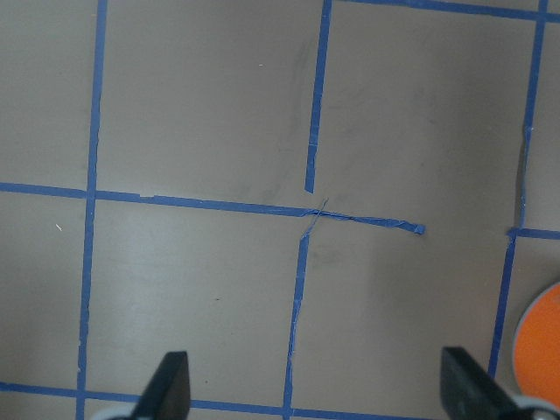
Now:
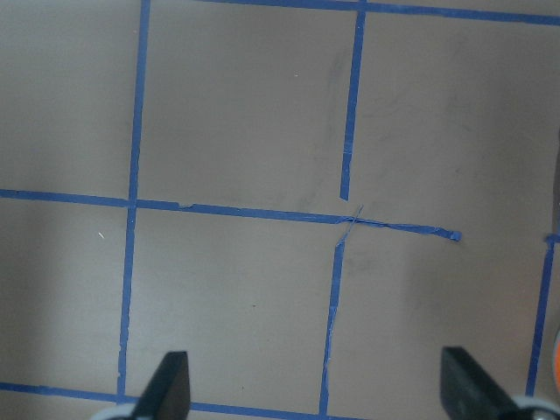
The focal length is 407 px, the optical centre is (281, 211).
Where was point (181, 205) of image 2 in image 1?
[142, 196]
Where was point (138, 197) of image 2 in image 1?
[97, 188]
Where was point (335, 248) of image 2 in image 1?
[300, 241]
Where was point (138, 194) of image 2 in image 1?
[97, 185]
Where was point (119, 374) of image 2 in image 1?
[79, 369]
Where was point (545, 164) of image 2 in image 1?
[508, 158]
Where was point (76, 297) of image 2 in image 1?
[33, 291]
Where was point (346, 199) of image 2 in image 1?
[311, 191]
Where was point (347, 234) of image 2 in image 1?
[312, 227]
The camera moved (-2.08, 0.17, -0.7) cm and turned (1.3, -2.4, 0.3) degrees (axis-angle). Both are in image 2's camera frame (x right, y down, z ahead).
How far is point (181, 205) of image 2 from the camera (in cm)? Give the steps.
Match in image 1: (142, 196)
Lens distortion: small
Corrected for the turn = (142, 196) rotated by (-1.3, 2.4, -0.3) degrees = (161, 206)
Disparity in x = 161 - 181 = -20 px
Pixels from centre = 161 - 281 = -120 px
Depth = (focal length * move right - pixels from centre * move ahead) / disparity = (407 * (-2.08) - (-120) * (-0.7)) / (-20) = (-846.56 - 84) / (-20) = -930.56 / (-20) = 46.5 cm
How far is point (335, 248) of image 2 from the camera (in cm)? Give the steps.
Match in image 1: (300, 241)
Lens distortion: small
Corrected for the turn = (300, 241) rotated by (-1.3, 2.4, -0.3) degrees = (317, 250)
Disparity in x = 317 - 335 = -18 px
Pixels from centre = 317 - 281 = 36 px
Depth = (focal length * move right - pixels from centre * move ahead) / disparity = (407 * (-2.08) - 36 * (-0.7)) / (-18) = (-846.56 - (-25.2)) / (-18) = -821.36 / (-18) = 45.6 cm
